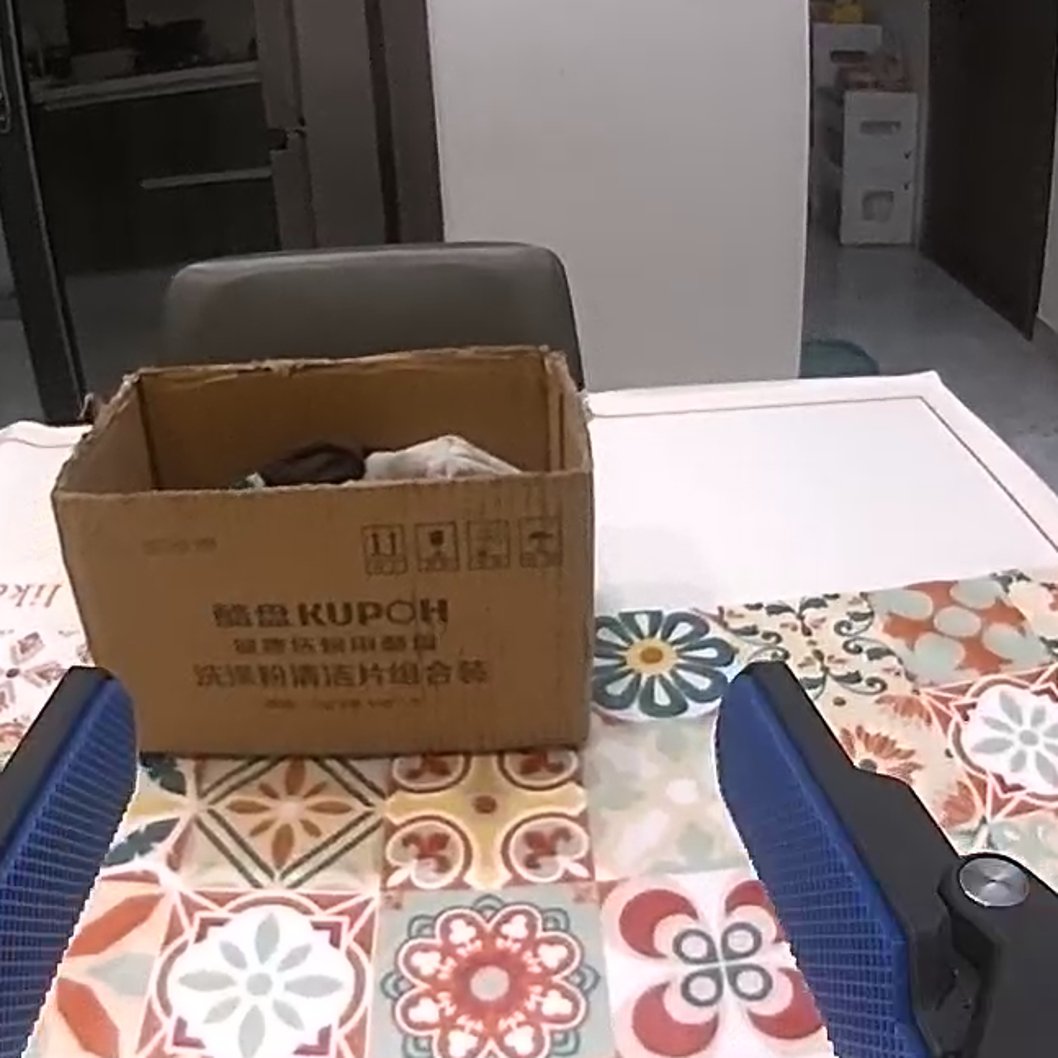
Quick check: width of the box at (376, 615)?
(a) 36.2 cm
(b) 14.2 cm
(c) 22.7 cm
(d) 57.8 cm
=> (c)
How far into the scene is the patterned tile cloth, counting from the camera?
(a) 67.4 cm
(b) 37.9 cm
(c) 213.0 cm
(d) 119.8 cm
=> (b)
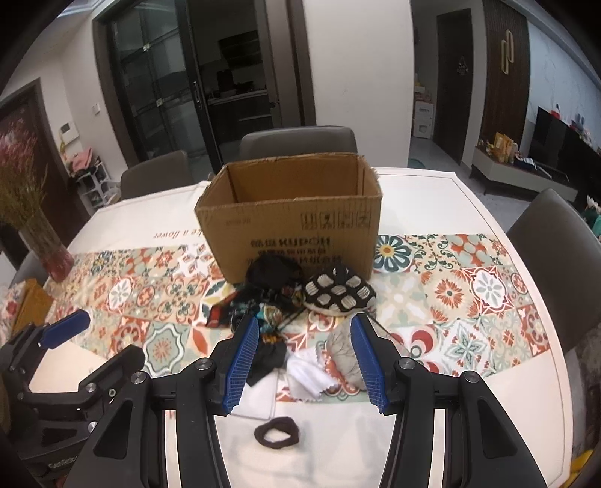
Quick check: width of the black-and-white spotted pouch?
(a) 20.6 cm
(b) 8.7 cm
(c) 5.6 cm
(d) 13.4 cm
=> (b)
How far into the scene is the black-and-white spotted pouch, counting from the camera?
(a) 30.0 cm
(b) 3.2 cm
(c) 6.8 cm
(d) 14.3 cm
=> (a)
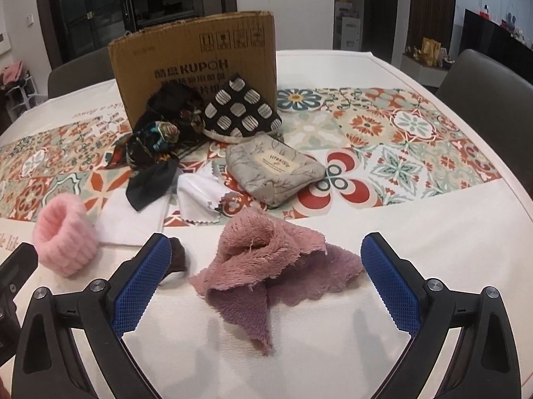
Quick check: width of the grey pouch?
(a) 8.8 cm
(b) 14.8 cm
=> (a)
How far into the scene is the white cloth at (119, 224), counting from the camera?
(a) 68.3 cm
(b) 124.3 cm
(c) 20.6 cm
(d) 37.6 cm
=> (c)
